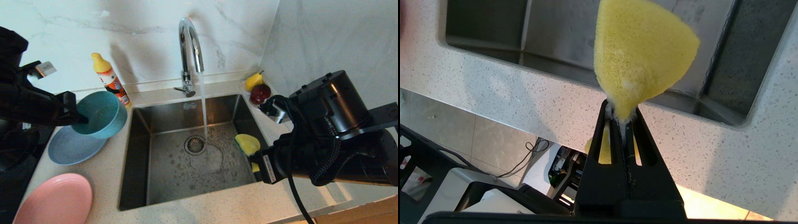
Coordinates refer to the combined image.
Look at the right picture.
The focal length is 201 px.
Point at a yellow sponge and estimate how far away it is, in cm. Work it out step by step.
Position in the image: (641, 53)
Edges: (596, 74), (673, 14)
Apparent span = √((673 − 596)² + (74 − 14)²) = 98 px
Actual span ≈ 4.8 cm
Depth = focal length × actual span / apparent span = 201 × 4.8 / 98 = 9.8 cm
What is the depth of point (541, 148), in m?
1.084
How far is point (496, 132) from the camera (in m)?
1.458
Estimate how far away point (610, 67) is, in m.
0.095
